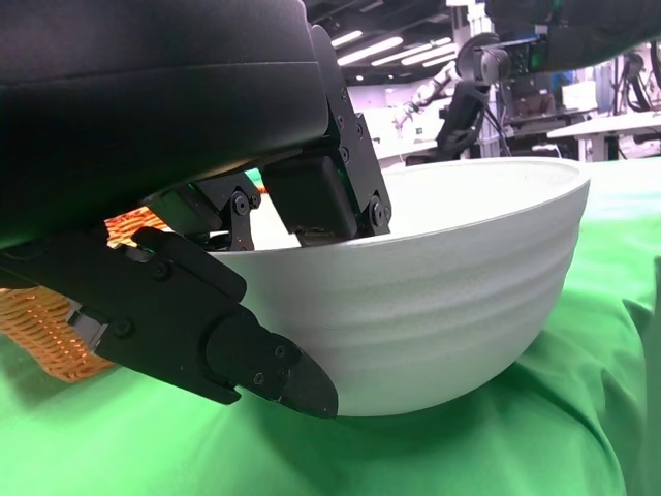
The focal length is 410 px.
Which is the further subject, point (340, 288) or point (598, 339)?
point (598, 339)

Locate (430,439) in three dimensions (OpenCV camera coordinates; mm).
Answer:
(39, 80, 168)

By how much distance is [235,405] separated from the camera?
21.6 cm

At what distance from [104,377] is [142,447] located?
9.6 cm

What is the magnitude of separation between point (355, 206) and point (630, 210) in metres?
0.450

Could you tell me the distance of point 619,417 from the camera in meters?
0.170

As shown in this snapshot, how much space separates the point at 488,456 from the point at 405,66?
5.779m

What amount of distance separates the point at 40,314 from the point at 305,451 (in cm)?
18.1

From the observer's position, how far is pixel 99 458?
0.636 ft

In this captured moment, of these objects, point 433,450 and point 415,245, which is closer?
point 415,245

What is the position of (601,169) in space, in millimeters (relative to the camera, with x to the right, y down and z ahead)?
(434, -130, 656)

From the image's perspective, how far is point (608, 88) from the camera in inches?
157.91

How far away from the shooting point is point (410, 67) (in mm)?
5307

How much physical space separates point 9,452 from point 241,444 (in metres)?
0.131

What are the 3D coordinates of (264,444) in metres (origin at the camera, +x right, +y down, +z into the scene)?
(-0.033, 0.090, 0.184)

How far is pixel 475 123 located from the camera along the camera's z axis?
2.248 metres

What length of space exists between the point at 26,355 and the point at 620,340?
425 millimetres

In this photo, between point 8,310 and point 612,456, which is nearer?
point 612,456

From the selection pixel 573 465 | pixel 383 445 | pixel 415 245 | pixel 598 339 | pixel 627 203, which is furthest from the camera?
pixel 627 203

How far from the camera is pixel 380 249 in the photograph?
9.1 cm

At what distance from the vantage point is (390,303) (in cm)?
9.8

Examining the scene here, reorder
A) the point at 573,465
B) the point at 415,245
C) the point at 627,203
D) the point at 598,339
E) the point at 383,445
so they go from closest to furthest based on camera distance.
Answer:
the point at 415,245 < the point at 573,465 < the point at 383,445 < the point at 598,339 < the point at 627,203

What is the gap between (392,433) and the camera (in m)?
0.176
